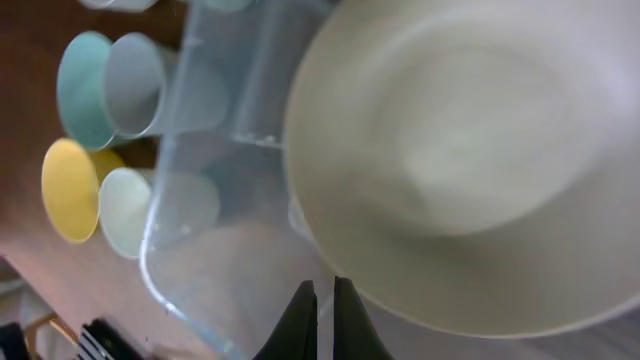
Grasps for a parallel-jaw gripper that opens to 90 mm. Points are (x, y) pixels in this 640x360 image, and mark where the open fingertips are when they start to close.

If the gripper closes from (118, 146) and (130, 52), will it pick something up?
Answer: No

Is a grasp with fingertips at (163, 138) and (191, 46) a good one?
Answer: Yes

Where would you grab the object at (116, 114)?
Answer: [[172, 143], [181, 44]]

